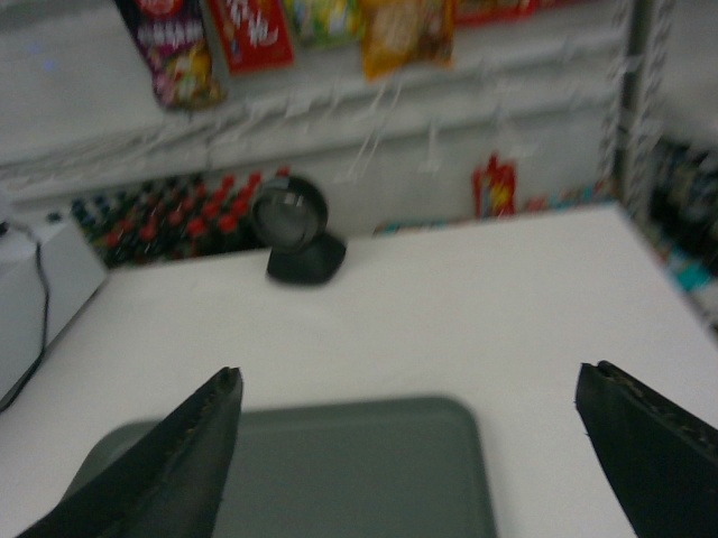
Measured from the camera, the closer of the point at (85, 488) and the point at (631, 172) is the point at (85, 488).
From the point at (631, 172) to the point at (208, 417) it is 1181 mm.
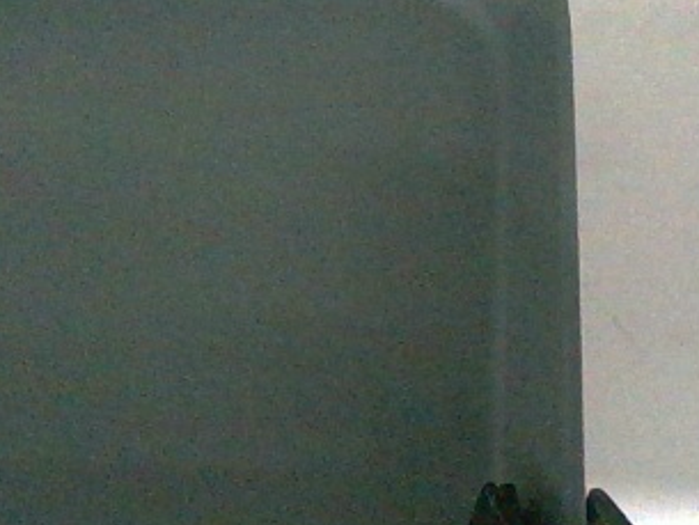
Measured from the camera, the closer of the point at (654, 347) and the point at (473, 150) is the point at (473, 150).
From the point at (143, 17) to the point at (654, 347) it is 134 mm.
